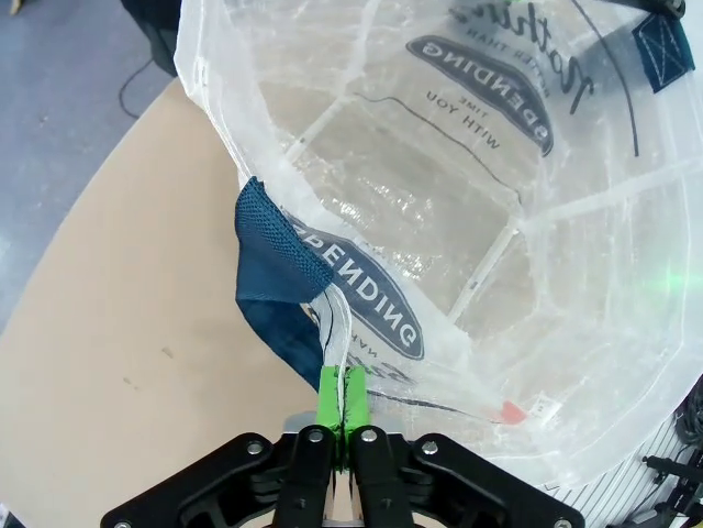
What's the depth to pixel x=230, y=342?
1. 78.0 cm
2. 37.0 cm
2
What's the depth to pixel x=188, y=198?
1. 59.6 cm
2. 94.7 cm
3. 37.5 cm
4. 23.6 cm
3
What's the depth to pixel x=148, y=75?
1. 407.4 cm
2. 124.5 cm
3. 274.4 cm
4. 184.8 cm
2
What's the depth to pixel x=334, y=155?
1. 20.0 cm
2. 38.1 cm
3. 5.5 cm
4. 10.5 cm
2
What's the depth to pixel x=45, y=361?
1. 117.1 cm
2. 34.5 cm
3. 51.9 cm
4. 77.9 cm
2
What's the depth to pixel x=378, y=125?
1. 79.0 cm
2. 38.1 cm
2
